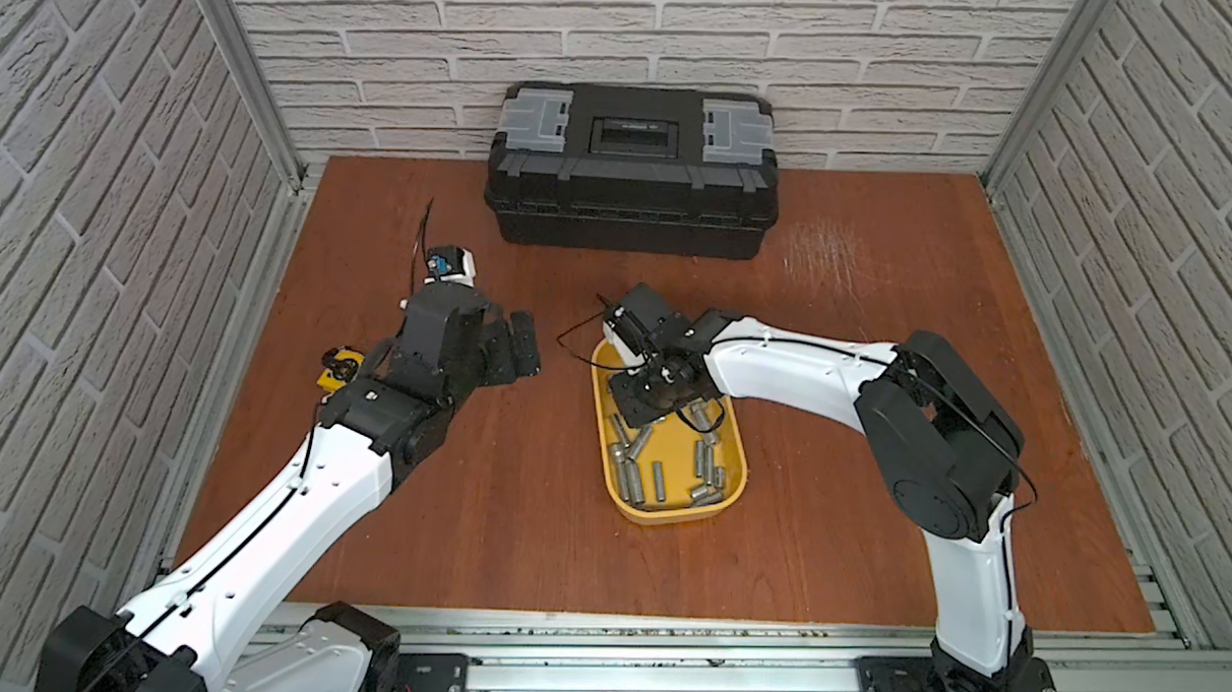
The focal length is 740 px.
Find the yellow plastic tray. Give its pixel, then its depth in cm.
(660, 469), 90.5 cm
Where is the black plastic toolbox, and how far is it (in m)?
(586, 168), 1.005 m
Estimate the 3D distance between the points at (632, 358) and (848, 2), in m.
0.610
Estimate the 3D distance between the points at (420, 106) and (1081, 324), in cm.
103.9
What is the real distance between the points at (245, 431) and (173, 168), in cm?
34.8
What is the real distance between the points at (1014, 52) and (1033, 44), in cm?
2.5
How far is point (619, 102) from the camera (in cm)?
109.3
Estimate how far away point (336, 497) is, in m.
0.508
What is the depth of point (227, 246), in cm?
107.1
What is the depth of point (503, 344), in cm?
73.3
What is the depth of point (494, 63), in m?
1.112
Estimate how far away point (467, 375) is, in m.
0.678
